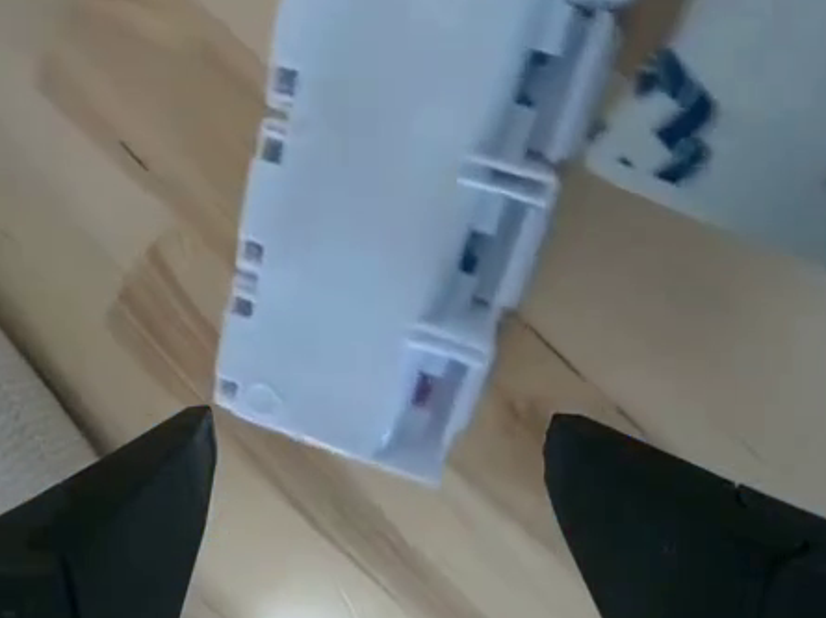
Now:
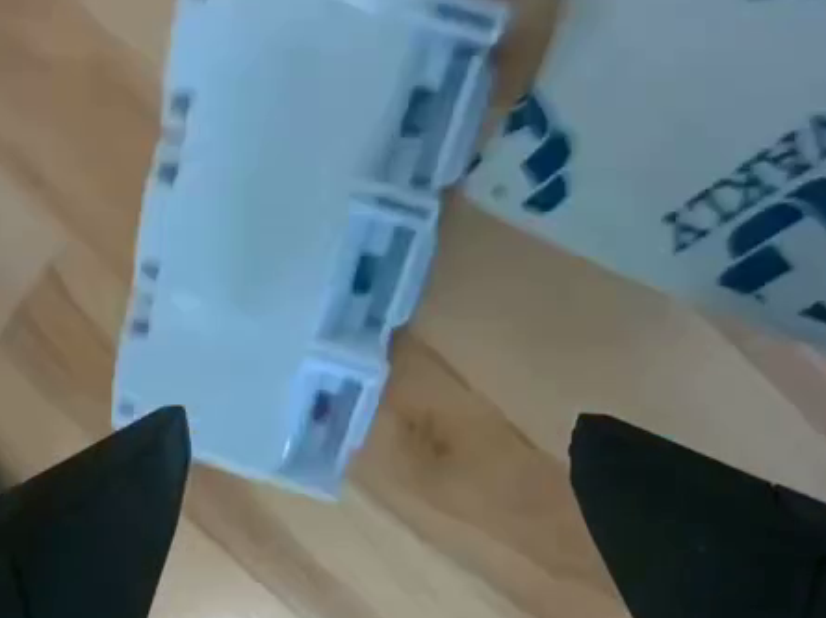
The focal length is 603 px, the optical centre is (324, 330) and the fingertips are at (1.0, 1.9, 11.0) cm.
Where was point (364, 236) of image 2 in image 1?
[473, 213]
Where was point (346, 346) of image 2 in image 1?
[450, 328]
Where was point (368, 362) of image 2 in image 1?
[473, 345]
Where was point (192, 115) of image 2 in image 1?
[298, 94]
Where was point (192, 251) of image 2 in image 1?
[288, 230]
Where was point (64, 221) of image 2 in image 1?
[166, 203]
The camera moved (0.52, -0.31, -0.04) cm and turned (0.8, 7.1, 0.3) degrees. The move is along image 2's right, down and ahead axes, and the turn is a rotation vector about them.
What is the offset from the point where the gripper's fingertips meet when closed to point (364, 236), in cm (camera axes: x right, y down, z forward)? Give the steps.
In image 1: (473, 213)
Lens distortion: small
Without the rotation = (473, 213) rotated by (-0.8, -7.1, -0.3) degrees = (395, 224)
Parallax in x = 395 - 364 = 31 px
Pixels from centre = 395 - 324 = 71 px
Depth = (focal length * move right - pixels from centre * move ahead) / parallax = (603 * 0.52 - 71 * (-0.04)) / 31 = (313.56 - (-2.84)) / 31 = 316.4 / 31 = 10.2 cm
Right of the camera = (x - centre x) * depth / focal length = (364 - 324) * 10.2 / 603 = 0.7 cm
Down from the camera = (y - centre y) * depth / focal length = (236 - 330) * 10.2 / 603 = -1.6 cm
Offset = (right, down, depth) - fingertips = (0.7, -1.6, 10.2) - (1.0, 1.9, 11.0) = (-0.3, -3.5, -0.8) cm
Between the fingers? no
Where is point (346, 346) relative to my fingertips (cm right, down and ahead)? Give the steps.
In image 1: (450, 328)
Lens distortion: small
Without the rotation = (450, 328) rotated by (-0.8, -7.1, -0.3) degrees = (374, 336)
Parallax in x = 374 - 346 = 28 px
Pixels from centre = 374 - 324 = 50 px
Depth = (focal length * move right - pixels from centre * move ahead) / parallax = (603 * 0.52 - 50 * (-0.04)) / 28 = (313.56 - (-2)) / 28 = 315.56 / 28 = 11.3 cm
Right of the camera = (x - centre x) * depth / focal length = (346 - 324) * 11.3 / 603 = 0.4 cm
Down from the camera = (y - centre y) * depth / focal length = (346 - 330) * 11.3 / 603 = 0.3 cm
Offset = (right, down, depth) - fingertips = (0.4, 0.3, 11.3) - (1.0, 1.9, 11.0) = (-0.6, -1.6, 0.3) cm
Between the fingers? maybe
